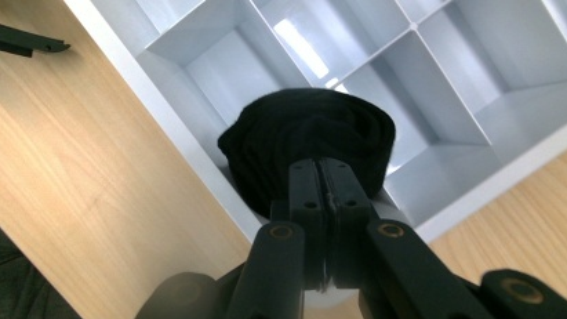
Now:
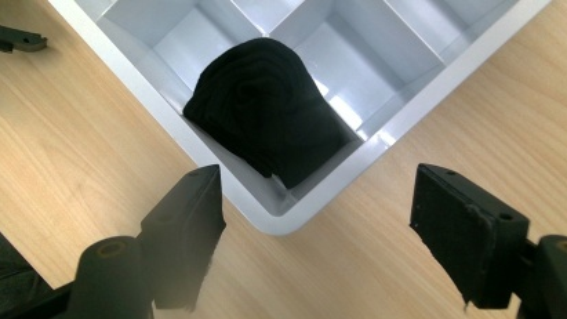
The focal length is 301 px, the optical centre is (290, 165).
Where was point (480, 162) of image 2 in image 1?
[497, 220]
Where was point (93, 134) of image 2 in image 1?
[113, 150]
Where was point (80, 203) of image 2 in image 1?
[96, 218]
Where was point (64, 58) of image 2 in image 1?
[84, 64]
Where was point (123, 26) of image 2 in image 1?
[162, 54]
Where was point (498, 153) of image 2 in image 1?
[515, 214]
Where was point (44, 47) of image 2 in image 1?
[64, 50]
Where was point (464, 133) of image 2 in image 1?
hidden
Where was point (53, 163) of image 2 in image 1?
[68, 175]
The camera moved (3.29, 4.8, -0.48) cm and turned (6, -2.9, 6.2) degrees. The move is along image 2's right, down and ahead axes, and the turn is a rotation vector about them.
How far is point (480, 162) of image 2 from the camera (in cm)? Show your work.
In image 1: (497, 220)
Lens distortion: small
With the camera's turn undone = (497, 220) rotated by (-6, 2.9, -6.2) degrees = (532, 231)
Shift in y = 231 - 162 = 69 px
Pixels from centre = 231 - 165 = 66 px
Depth = (focal length × move down - pixels from centre × move ahead) / shift = (301 × 4.8 - 66 × (-0.48)) / 69 = (1444.8 - (-31.68)) / 69 = 1476.48 / 69 = 21.4 cm
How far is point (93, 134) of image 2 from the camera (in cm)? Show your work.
In image 1: (113, 150)
Lens distortion: small
With the camera's turn undone = (113, 150) rotated by (-6, 2.9, -6.2) degrees = (133, 199)
Shift in y = 199 - 134 = 65 px
Pixels from centre = 199 - 165 = 34 px
Depth = (focal length × move down - pixels from centre × move ahead) / shift = (301 × 4.8 - 34 × (-0.48)) / 65 = (1444.8 - (-16.32)) / 65 = 1461.12 / 65 = 22.5 cm
